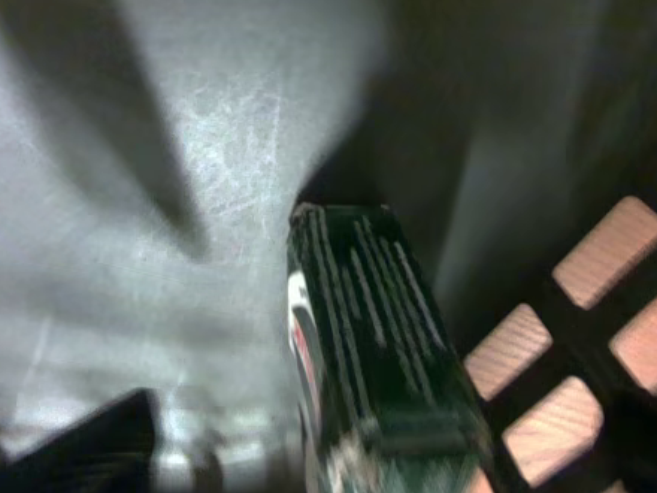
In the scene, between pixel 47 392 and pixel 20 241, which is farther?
pixel 47 392

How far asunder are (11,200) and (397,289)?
8.1 centimetres

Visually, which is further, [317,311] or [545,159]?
[545,159]

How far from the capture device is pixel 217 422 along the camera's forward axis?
6.47 inches

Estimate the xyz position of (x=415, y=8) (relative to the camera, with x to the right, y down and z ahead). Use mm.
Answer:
(17, -45, 90)

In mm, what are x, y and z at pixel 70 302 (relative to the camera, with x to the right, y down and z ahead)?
(-63, 14, 126)

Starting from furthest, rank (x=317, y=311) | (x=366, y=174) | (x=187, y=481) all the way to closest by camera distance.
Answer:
(x=187, y=481), (x=366, y=174), (x=317, y=311)

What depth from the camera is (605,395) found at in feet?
0.312

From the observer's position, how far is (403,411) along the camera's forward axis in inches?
2.85

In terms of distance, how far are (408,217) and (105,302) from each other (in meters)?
0.079

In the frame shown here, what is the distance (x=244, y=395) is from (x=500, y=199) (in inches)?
3.92

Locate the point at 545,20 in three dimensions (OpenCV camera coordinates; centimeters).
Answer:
(4.4, -4.6, 9.4)

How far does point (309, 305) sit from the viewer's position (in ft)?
0.304

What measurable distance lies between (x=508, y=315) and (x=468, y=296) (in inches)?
0.73

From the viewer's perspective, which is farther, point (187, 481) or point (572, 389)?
point (187, 481)

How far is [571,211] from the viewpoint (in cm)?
12.1

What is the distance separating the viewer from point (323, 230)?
0.106m

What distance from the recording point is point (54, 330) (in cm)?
13.1

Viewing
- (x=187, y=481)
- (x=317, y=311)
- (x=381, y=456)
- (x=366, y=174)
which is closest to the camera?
(x=381, y=456)

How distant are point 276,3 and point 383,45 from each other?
0.069ft

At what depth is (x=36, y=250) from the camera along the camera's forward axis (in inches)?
4.52

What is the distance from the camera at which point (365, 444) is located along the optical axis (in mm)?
70
